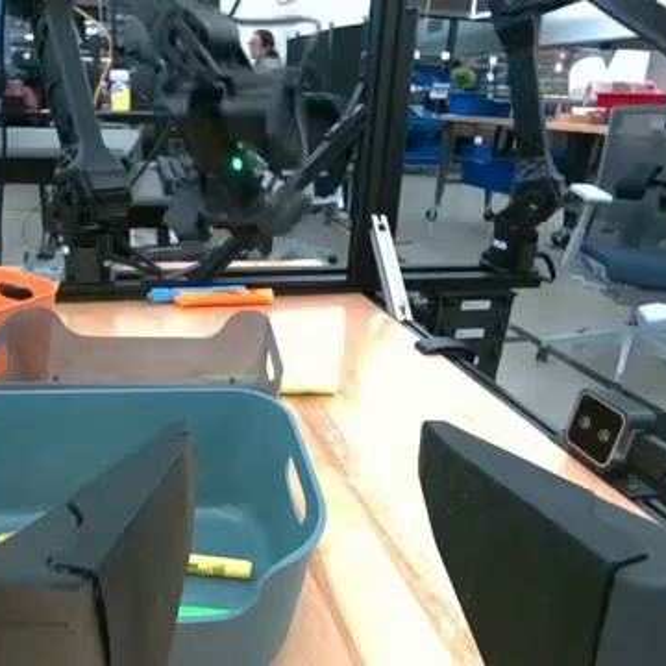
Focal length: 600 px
<question>The yellow marker near <208, 565> is on the left or the right of the end effector?
a. right
b. left</question>
<answer>b</answer>
<question>what is distance of the yellow marker near <208, 565> to the camera
a. 173.5 cm
b. 56.0 cm
c. 31.8 cm
d. 98.6 cm</question>
<answer>c</answer>
